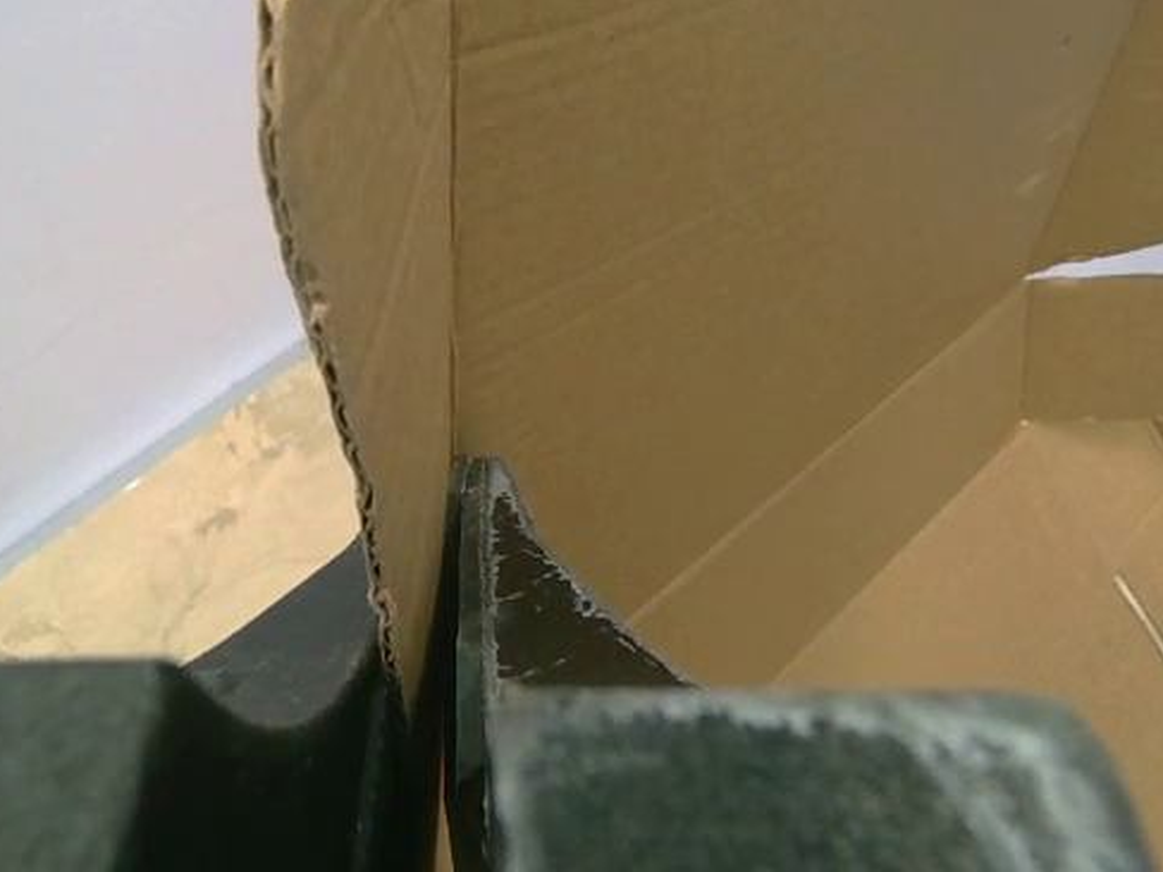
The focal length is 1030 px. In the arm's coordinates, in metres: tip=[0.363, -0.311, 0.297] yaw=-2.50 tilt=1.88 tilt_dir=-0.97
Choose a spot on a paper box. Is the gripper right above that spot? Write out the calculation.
Paper box: at (784, 22)
Going straight down, the gripper lands at: (461, 473)
Offset right in the image ≈ 0.056 m
Offset up in the image ≈ 0.047 m
Image right, in the arm's axes = (cos(yaw), sin(yaw)) = (cos(-2.50), sin(-2.50)) = (-0.801, -0.598)
Image up, in the arm's axes = (-sin(yaw), cos(yaw)) = (0.598, -0.801)
Move = offset right * image right + offset up * image up = 0.056 * (-0.801, -0.598) + 0.047 * (0.598, -0.801) = (-0.017, -0.071) m
Target = tip + move = (0.363, -0.311) + (-0.017, -0.071) = (0.346, -0.382) m
Distance to move = sqrt((-0.017)^2 + (-0.071)^2) = 0.073 m
Lined up (within 0.02 m)? 0.073 >= 0.02, so no
